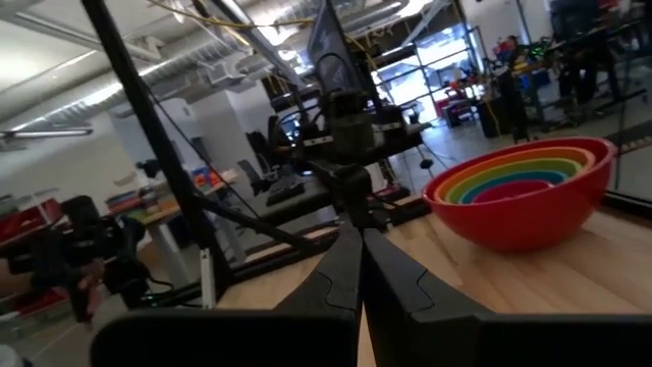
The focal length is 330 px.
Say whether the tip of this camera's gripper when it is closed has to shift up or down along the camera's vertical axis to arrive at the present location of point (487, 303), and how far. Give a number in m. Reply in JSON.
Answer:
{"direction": "down", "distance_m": 0.124}

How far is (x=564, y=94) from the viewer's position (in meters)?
3.949

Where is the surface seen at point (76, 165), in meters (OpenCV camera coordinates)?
(-3.334, -0.259, 4.339)

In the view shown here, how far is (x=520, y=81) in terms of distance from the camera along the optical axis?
408.1 cm

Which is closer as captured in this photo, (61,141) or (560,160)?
(560,160)

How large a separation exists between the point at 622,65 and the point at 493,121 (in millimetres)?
1379

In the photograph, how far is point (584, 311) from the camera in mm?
331

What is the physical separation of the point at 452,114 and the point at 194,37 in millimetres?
3929

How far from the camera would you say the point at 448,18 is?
4944 millimetres

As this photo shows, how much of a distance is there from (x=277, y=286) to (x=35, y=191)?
502.0 centimetres

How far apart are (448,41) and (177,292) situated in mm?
5289

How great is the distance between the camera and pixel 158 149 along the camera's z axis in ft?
2.434

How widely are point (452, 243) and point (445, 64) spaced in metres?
5.085

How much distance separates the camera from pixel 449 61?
16.432 feet

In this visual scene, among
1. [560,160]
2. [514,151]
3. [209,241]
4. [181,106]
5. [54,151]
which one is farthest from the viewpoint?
[181,106]

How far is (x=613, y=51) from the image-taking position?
359.8cm

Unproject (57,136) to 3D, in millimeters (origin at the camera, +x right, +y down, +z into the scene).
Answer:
(-3543, -642, 4279)

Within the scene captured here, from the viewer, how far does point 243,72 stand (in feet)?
17.189

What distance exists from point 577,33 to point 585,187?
178.25 inches

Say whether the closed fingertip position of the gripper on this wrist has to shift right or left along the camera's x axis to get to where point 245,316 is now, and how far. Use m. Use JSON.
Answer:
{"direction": "left", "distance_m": 0.020}

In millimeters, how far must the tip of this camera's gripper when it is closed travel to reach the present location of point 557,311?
348

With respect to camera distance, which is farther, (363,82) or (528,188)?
(363,82)

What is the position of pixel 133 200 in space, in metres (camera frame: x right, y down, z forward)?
(-1.352, 0.105, 2.284)

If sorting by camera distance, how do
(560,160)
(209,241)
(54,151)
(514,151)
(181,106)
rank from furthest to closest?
(181,106) > (54,151) > (209,241) > (514,151) > (560,160)

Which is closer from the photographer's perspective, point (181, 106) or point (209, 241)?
point (209, 241)

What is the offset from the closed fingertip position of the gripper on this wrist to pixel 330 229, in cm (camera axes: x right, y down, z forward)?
(-0.5, 10.4, 80.5)

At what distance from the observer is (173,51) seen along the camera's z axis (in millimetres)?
4577
